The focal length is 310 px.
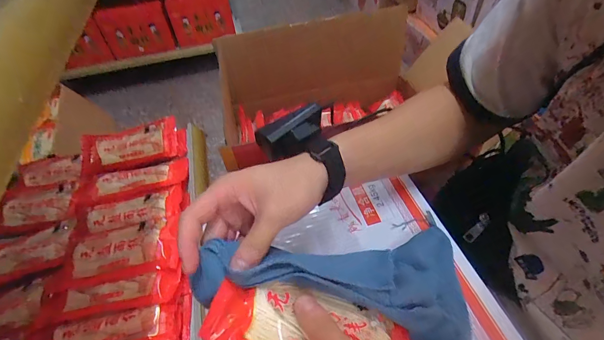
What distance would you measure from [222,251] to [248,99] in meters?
0.534

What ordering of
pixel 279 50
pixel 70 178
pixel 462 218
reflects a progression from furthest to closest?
pixel 279 50 → pixel 70 178 → pixel 462 218

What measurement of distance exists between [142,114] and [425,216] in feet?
4.883

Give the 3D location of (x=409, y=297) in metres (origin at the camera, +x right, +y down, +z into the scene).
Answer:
(0.085, 0.101, 0.244)

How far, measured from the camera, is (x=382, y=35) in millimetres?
773

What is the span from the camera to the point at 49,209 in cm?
49.3

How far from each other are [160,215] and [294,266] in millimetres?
275

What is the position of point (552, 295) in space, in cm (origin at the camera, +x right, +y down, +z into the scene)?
(23.7, 11.9, 29.3)

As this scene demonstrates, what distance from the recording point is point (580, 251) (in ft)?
0.841

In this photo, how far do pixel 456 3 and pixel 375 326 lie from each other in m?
1.220

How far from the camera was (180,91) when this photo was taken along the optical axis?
1.465 meters

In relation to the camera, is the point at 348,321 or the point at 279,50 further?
the point at 279,50

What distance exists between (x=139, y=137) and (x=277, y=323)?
1.513 feet

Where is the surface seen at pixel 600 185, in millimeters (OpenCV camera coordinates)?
(220, 11, 227)

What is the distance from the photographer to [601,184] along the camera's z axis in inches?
8.95

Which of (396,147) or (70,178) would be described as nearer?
(396,147)

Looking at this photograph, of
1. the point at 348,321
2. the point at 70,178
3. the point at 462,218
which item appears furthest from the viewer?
the point at 70,178

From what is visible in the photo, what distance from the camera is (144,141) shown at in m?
0.548

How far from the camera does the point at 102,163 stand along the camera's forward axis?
52.5 centimetres

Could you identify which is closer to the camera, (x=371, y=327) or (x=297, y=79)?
(x=371, y=327)

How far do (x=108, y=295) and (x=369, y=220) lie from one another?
0.315 m

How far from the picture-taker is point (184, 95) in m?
1.475

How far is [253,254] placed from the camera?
0.239 metres
